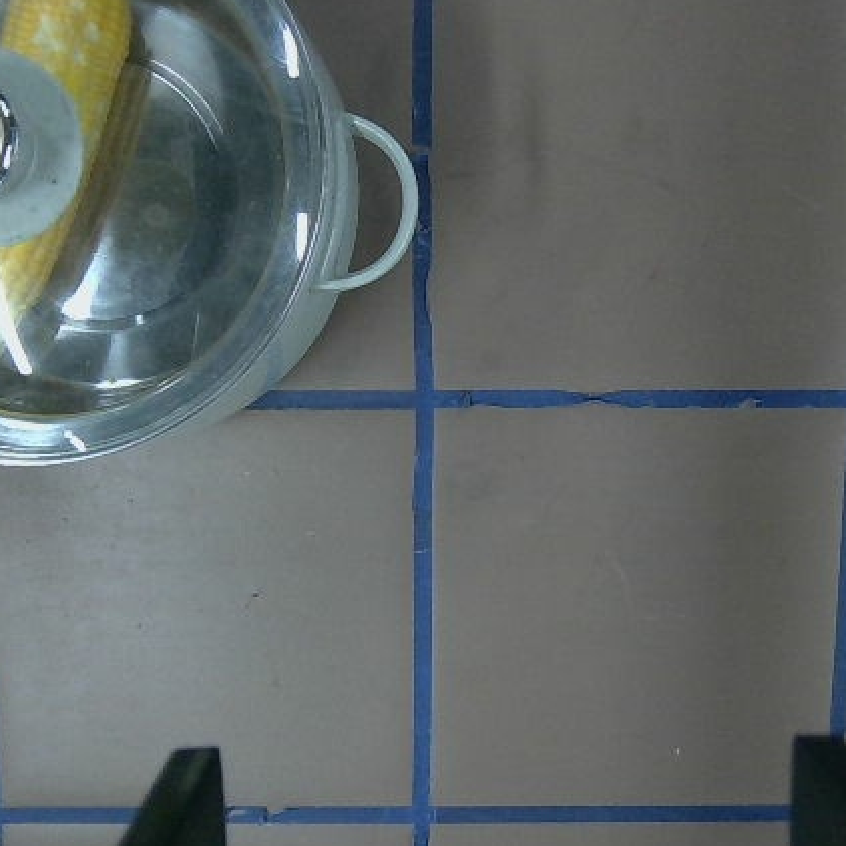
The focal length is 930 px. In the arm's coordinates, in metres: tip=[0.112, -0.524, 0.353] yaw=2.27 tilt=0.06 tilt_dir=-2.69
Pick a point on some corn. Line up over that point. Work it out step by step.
Corn: at (69, 21)
Going straight down, the gripper lands at: (450, 506)
Error right in the image ≈ -0.159 m
Error up in the image ≈ 0.221 m
Image right, in the arm's axes = (cos(yaw), sin(yaw)) = (cos(2.27), sin(2.27)) = (-0.644, 0.765)
Image up, in the arm's axes = (-sin(yaw), cos(yaw)) = (-0.765, -0.644)
Move = error right · image right + error up · image up = -0.159 · (-0.644, 0.765) + 0.221 · (-0.765, -0.644) = (-0.067, -0.264) m
New position = tip + move = (0.112, -0.524) + (-0.067, -0.264) = (0.045, -0.788) m
Length of the move = √((-0.067)² + (-0.264)²) = 0.272 m
Lined up before moving (within 0.02 m)? 0.272 ≥ 0.02, so no
